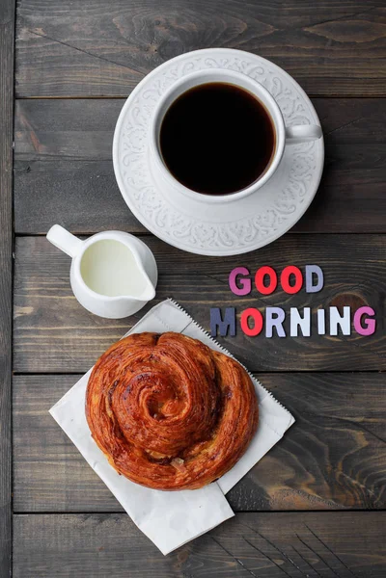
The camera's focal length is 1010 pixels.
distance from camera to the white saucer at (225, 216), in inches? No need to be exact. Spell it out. twenty-eight inches
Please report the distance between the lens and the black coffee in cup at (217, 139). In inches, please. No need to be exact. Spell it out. twenty-seven inches
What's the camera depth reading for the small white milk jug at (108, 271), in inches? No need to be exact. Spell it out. twenty-nine inches
